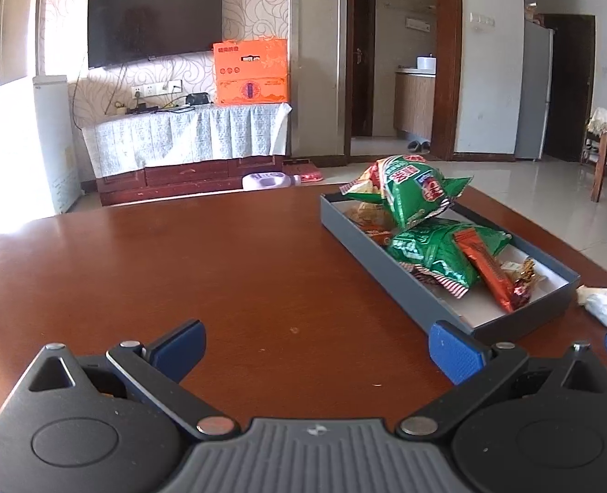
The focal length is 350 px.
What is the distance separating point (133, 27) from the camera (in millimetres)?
1716

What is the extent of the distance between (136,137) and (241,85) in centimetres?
68.9

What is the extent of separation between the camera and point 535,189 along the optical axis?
2.164 m

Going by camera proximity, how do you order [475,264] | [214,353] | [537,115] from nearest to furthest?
[214,353] → [475,264] → [537,115]

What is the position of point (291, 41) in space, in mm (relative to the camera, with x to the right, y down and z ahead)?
(-94, -1408, 2060)

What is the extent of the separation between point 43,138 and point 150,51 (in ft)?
2.937

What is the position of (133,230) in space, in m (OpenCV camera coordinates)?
(-0.262, -0.024, 0.485)

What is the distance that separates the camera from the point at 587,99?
2996mm

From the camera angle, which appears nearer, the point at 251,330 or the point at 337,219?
the point at 251,330

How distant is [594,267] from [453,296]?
27.1 centimetres

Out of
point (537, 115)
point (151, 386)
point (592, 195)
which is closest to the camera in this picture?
point (151, 386)

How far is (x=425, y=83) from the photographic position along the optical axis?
9.951 feet

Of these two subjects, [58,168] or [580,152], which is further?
[580,152]

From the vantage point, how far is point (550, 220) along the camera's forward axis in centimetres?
164.6

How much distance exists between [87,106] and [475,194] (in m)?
2.462

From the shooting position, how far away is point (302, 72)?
85.88 inches

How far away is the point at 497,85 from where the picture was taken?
2.546m

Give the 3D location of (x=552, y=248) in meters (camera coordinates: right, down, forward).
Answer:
(0.370, 0.004, 0.415)

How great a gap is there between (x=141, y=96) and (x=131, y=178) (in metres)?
0.634

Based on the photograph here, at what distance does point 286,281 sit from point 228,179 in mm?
1789

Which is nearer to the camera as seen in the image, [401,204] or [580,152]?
[401,204]

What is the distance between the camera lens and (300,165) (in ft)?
7.742

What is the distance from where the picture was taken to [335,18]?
2.031 meters
